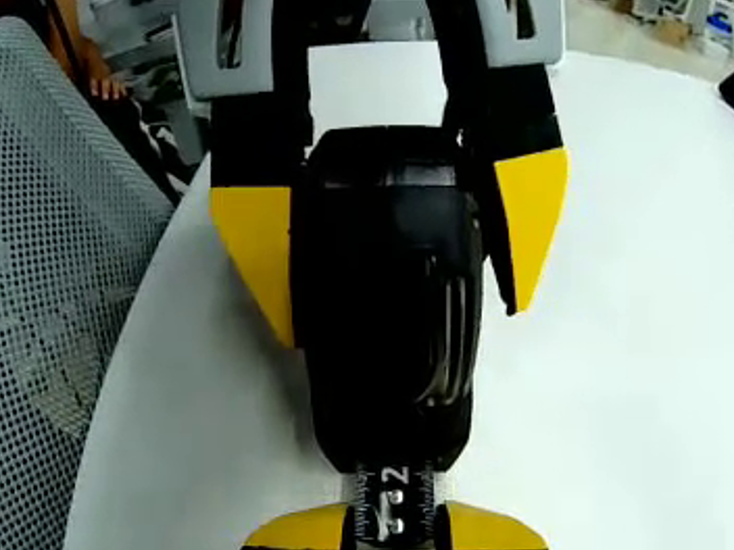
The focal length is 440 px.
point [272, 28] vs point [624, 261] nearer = point [272, 28]
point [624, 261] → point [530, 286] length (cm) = 10.6
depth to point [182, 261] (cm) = 20.3
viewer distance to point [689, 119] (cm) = 31.1
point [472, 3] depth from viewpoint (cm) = 9.2
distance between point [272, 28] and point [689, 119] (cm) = 39.4
